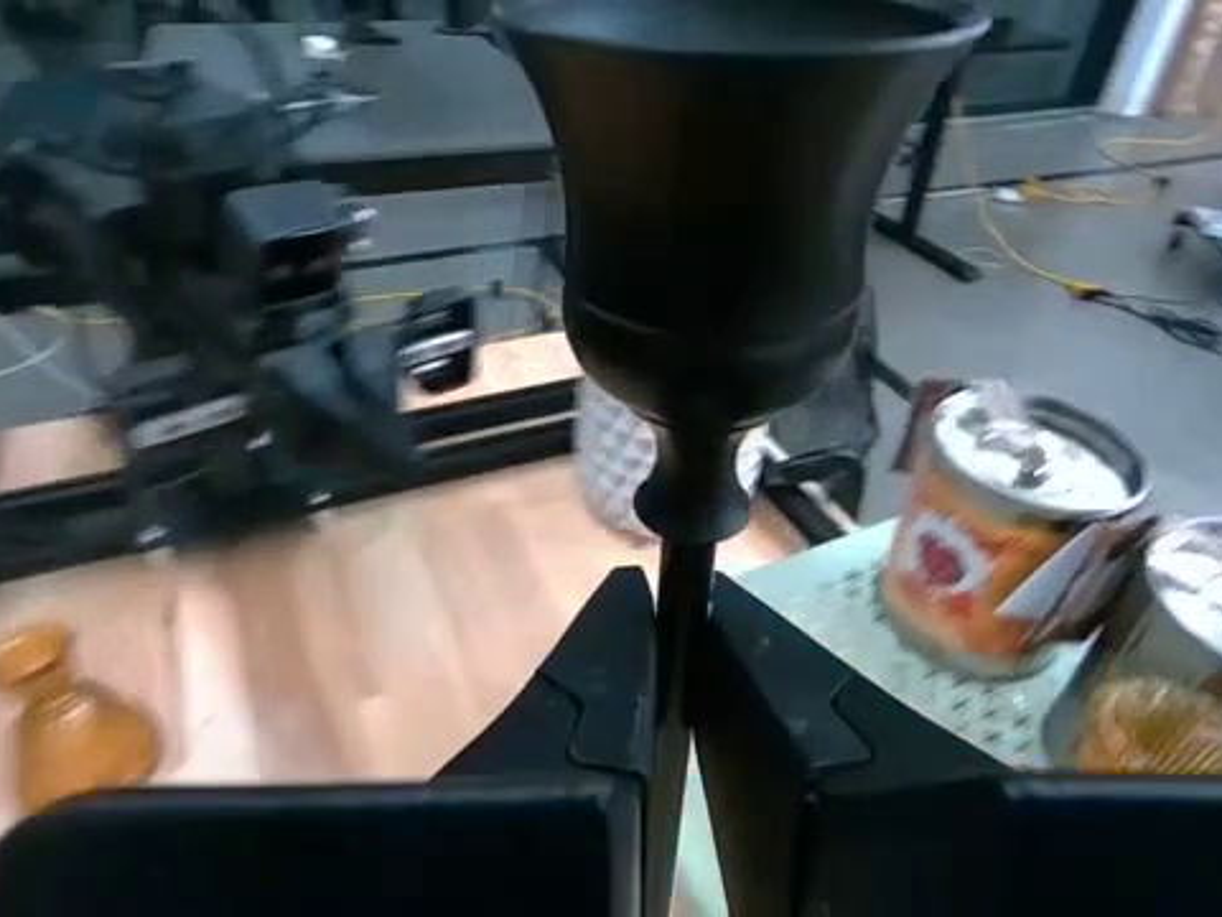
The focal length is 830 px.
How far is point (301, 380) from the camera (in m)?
0.368
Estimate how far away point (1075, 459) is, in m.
0.307
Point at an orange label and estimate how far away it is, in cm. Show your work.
Pixel: (968, 556)
Edge pixels: (898, 535), (1025, 580)
Span in pixels = sqrt((1025 - 898)**2 + (580 - 535)**2) = 135 px
Actual span ~ 5.1 cm
Distance from the camera = focal length * actual span / span in pixels = 830 * 5.1 / 135 = 31.4 cm
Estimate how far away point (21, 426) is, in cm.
65.5
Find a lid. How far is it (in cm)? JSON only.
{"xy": [1029, 447], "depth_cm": 30.9}
